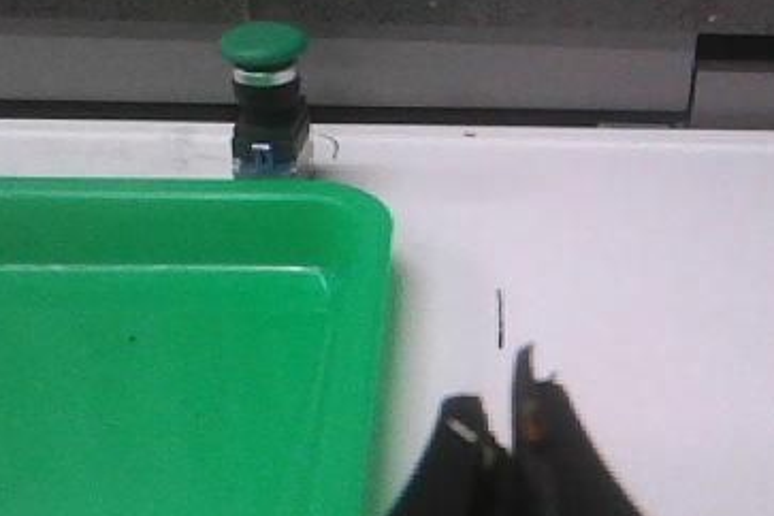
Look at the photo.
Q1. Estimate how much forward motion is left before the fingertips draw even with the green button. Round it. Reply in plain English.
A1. Around 0.34 m to go.

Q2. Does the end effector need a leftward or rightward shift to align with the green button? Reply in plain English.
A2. It's left for the green button.

